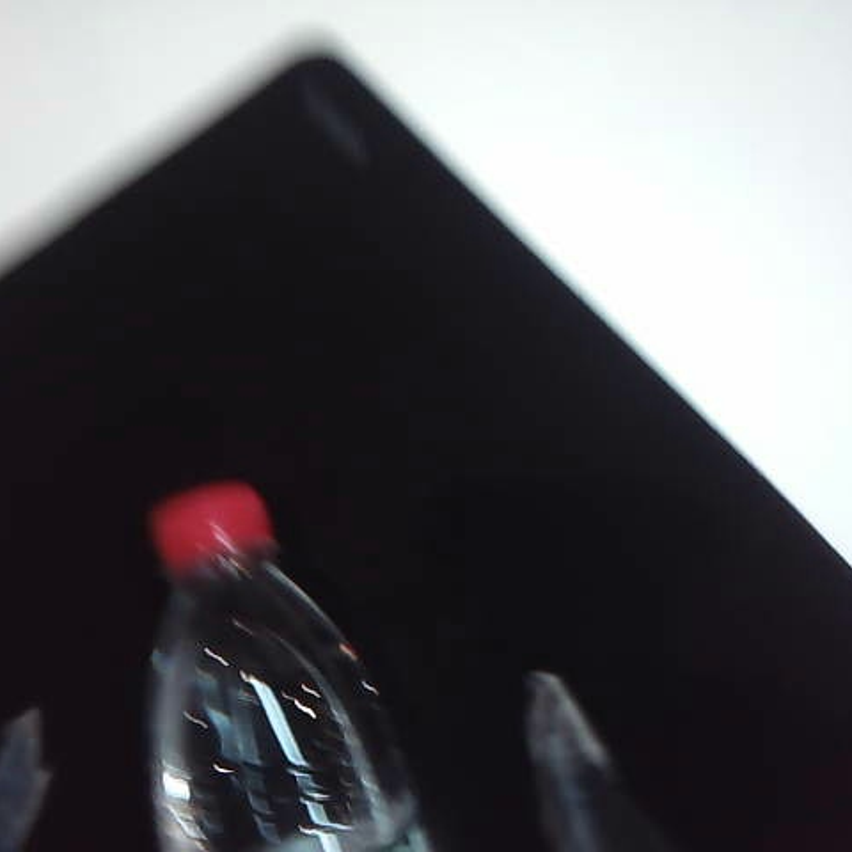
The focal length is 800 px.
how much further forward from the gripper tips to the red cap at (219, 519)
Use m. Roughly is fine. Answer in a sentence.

Along where the gripper points, the separation between its tips and the red cap at (219, 519) is 0.11 m.

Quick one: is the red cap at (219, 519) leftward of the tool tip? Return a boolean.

True

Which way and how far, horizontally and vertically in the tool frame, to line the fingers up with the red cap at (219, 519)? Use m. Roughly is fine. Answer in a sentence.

The sideways and vertical offset from the gripper's axis to the red cap at (219, 519) is 0.03 m left and 0.06 m down.

